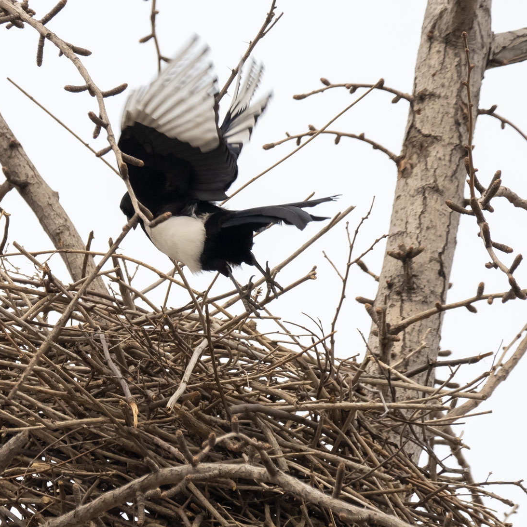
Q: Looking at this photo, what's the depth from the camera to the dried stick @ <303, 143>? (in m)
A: 1.49 metres
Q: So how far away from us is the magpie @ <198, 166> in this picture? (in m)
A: 1.68 metres
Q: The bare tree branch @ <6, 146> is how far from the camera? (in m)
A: 2.18 metres
